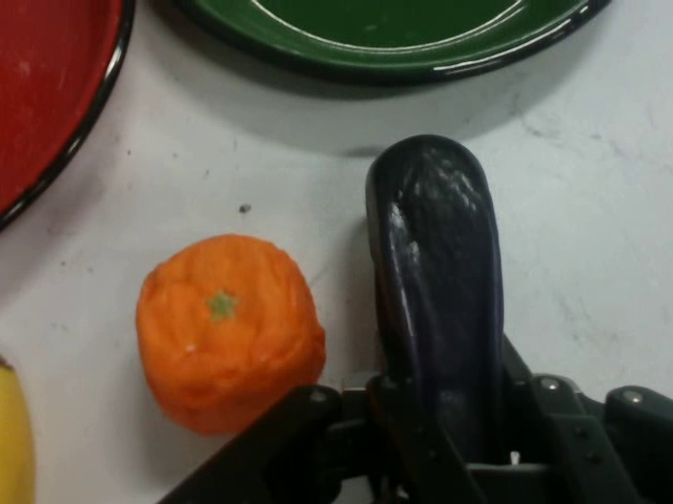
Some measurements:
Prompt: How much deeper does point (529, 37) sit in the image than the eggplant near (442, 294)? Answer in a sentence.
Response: In this image, point (529, 37) is behind the eggplant near (442, 294) by roughly 7.2 centimetres.

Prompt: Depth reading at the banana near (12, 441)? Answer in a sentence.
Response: Judging by eye, the banana near (12, 441) is 19.8 centimetres from the camera.

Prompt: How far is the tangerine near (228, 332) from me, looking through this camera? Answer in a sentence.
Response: Along the camera's viewing axis, the tangerine near (228, 332) is 18.1 centimetres out.

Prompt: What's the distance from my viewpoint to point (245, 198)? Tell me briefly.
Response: Along the camera's viewing axis, point (245, 198) is 24.9 centimetres out.

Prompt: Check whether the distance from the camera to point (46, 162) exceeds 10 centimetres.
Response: yes

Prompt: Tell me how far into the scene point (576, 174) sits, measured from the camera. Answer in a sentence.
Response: The estimated depth of point (576, 174) from the camera is 25.1 centimetres.

